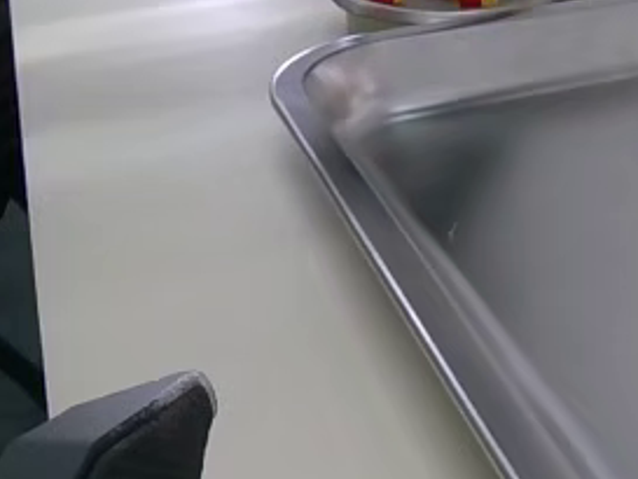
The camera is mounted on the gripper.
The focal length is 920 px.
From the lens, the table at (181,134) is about 13.9 inches away.
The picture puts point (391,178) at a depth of 11.8 inches.
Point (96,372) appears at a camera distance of 9.2 inches.
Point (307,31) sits 17.1 inches from the camera.
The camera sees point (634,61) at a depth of 13.9 inches.
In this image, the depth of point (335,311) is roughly 9.6 inches.
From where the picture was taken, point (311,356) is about 9.0 inches away.
